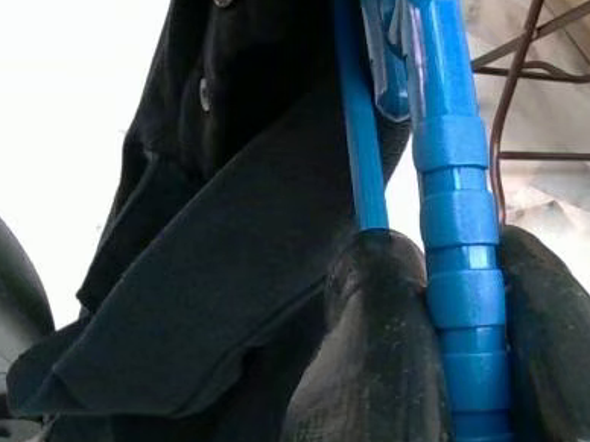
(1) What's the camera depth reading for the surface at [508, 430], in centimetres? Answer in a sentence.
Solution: The depth is 6.3 cm.
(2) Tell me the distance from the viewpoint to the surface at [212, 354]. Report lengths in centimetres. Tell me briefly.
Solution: Around 21.0 cm.
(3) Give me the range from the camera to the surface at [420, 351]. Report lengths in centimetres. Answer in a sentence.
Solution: It's about 5.9 cm away.
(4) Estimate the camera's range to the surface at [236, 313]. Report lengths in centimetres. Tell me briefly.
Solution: Depth: 19.7 cm.
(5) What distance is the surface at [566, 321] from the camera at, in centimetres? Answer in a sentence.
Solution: The camera is 6.1 cm from the surface at [566, 321].
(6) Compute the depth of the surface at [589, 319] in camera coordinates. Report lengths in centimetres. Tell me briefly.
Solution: Approximately 6.1 cm.
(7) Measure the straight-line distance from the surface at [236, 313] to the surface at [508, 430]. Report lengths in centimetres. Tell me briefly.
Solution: Roughly 14.0 cm in a straight line.
